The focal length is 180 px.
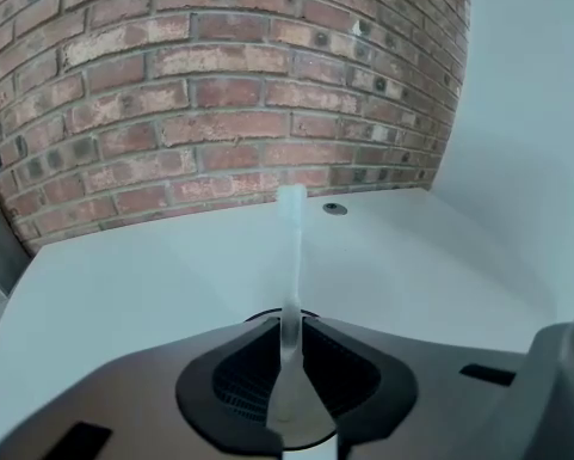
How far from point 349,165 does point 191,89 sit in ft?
1.266

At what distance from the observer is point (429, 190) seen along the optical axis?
0.653 m

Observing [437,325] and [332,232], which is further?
[332,232]

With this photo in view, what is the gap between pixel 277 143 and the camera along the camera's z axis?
1.151 feet

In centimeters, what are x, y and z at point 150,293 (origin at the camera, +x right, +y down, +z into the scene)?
(-19.7, 9.0, 21.9)

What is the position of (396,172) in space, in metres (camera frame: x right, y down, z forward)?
(0.358, -0.191, 0.521)

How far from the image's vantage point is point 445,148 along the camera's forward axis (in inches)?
21.26

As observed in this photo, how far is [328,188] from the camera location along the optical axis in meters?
0.464

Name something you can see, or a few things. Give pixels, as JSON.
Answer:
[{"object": "toothbrush", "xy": [291, 275]}]

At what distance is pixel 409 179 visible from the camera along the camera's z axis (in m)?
0.567

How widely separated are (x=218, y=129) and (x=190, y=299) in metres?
0.286

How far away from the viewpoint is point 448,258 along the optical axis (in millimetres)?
304

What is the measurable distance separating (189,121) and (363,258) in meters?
0.388

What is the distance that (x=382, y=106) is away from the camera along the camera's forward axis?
369mm

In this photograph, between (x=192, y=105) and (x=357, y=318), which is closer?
(x=357, y=318)

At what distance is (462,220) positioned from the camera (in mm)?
446

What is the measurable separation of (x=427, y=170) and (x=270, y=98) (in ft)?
2.106

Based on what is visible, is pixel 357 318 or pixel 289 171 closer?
pixel 357 318
